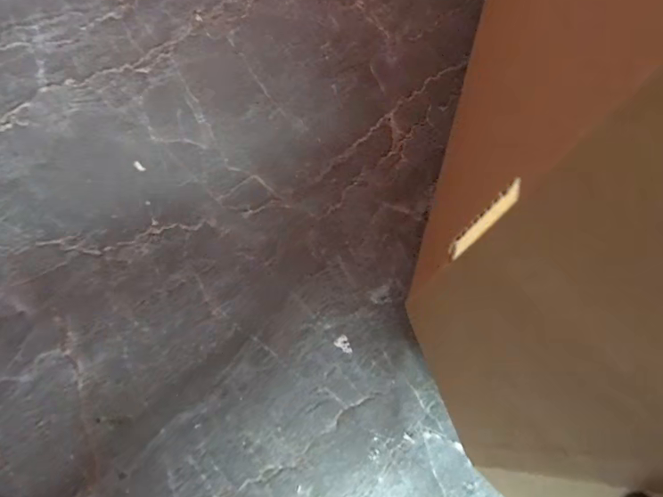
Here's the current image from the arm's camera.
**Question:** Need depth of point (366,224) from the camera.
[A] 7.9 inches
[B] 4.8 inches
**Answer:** [A] 7.9 inches

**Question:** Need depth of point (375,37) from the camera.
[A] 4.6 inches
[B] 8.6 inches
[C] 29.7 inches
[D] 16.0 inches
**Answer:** [B] 8.6 inches

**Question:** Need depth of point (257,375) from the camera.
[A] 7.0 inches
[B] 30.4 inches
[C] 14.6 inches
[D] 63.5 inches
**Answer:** [A] 7.0 inches

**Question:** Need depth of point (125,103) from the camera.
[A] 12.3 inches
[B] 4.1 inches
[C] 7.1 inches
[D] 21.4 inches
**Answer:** [C] 7.1 inches

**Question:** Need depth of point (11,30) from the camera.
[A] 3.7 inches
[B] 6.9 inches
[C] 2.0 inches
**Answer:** [B] 6.9 inches

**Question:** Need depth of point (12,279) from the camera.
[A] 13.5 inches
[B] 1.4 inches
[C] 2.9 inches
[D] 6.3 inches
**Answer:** [D] 6.3 inches

